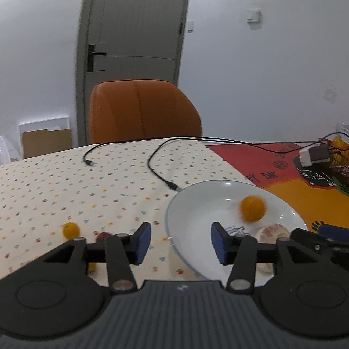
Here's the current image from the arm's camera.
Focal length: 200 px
Between the orange chair at (144, 111) and the grey door at (133, 40), the lens is nearest to the orange chair.
From the viewpoint of this photo, pixel (56, 133) is 1.38 m away.
Along the camera's viewing axis, pixel (29, 257) is 0.20 m out.
The segment joining the grey door at (133, 40) and pixel (37, 94) has a length of 0.88 m.
The camera sees pixel (307, 42) at a depth of 0.58 m.
The camera sees pixel (166, 28) at a depth of 1.38 m.
The camera is separated from pixel (119, 46) by 1.32 m.
